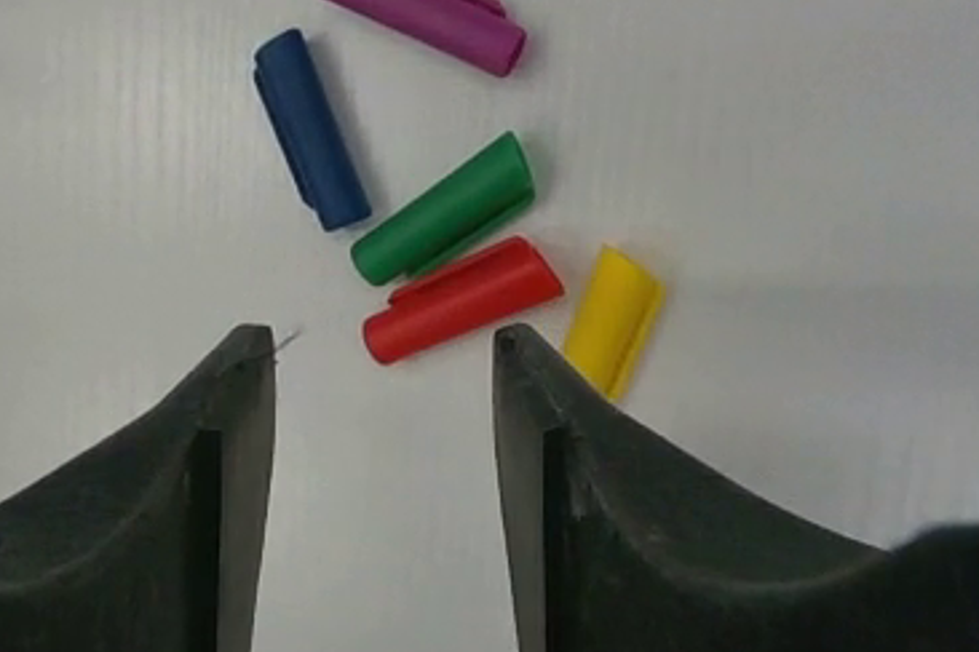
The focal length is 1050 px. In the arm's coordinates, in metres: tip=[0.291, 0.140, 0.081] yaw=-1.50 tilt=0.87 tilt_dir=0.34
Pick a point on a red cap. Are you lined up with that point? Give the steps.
Red cap: pixel (461, 300)
Going straight down, the gripper lands at: (479, 294)
Gap right in the picture ≈ -0.003 m
Gap up in the picture ≈ -0.002 m
Picture right, in the arm's axes = (cos(yaw), sin(yaw)) = (cos(-1.50), sin(-1.50)) = (0.071, -0.997)
Picture up, in the arm's axes = (-sin(yaw), cos(yaw)) = (0.997, 0.071)
Move = gap right × picture right + gap up × picture up = -0.003 × (0.071, -0.997) + (-0.002) × (0.997, 0.071) = (-0.002, 0.003) m
Target = tip + move = (0.291, 0.140) + (-0.002, 0.003) = (0.289, 0.143) m
Length of the move = √((-0.002)² + 0.003²) = 0.004 m
Lined up (within 0.02 m)? 0.004 < 0.02, so yes
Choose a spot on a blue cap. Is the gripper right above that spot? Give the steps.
Blue cap: pixel (303, 129)
Going straight down, the gripper lands at: (479, 294)
Gap right in the picture ≈ -0.037 m
Gap up in the picture ≈ 0.033 m
Picture right, in the arm's axes = (cos(yaw), sin(yaw)) = (cos(-1.50), sin(-1.50)) = (0.071, -0.997)
Picture up, in the arm's axes = (-sin(yaw), cos(yaw)) = (0.997, 0.071)
Move = gap right × picture right + gap up × picture up = -0.037 × (0.071, -0.997) + 0.033 × (0.997, 0.071) = (0.030, 0.039) m
Target = tip + move = (0.291, 0.140) + (0.030, 0.039) = (0.321, 0.179) m
Length of the move = √(0.030² + 0.039²) = 0.049 m
Lined up (within 0.02 m)? 0.049 ≥ 0.02, so no
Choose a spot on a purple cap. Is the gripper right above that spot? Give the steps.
Purple cap: pixel (423, 9)
Going straight down, the gripper lands at: (479, 294)
Gap right in the picture ≈ -0.011 m
Gap up in the picture ≈ 0.056 m
Picture right, in the arm's axes = (cos(yaw), sin(yaw)) = (cos(-1.50), sin(-1.50)) = (0.071, -0.997)
Picture up, in the arm's axes = (-sin(yaw), cos(yaw)) = (0.997, 0.071)
Move = gap right × picture right + gap up × picture up = -0.011 × (0.071, -0.997) + 0.056 × (0.997, 0.071) = (0.055, 0.015) m
Target = tip + move = (0.291, 0.140) + (0.055, 0.015) = (0.346, 0.155) m
Length of the move = √(0.055² + 0.015²) = 0.057 m
Lined up (within 0.02 m)? 0.057 ≥ 0.02, so no
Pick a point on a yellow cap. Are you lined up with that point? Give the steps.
Yellow cap: pixel (611, 321)
Going straight down, the gripper lands at: (479, 294)
Gap right in the picture ≈ 0.026 m
Gap up in the picture ≈ -0.005 m
Picture right, in the arm's axes = (cos(yaw), sin(yaw)) = (cos(-1.50), sin(-1.50)) = (0.071, -0.997)
Picture up, in the arm's axes = (-sin(yaw), cos(yaw)) = (0.997, 0.071)
Move = gap right × picture right + gap up × picture up = 0.026 × (0.071, -0.997) + (-0.005) × (0.997, 0.071) = (-0.003, -0.026) m
Target = tip + move = (0.291, 0.140) + (-0.003, -0.026) = (0.288, 0.114) m
Length of the move = √((-0.003)² + (-0.026)²) = 0.026 m
Lined up (within 0.02 m)? 0.026 ≥ 0.02, so no
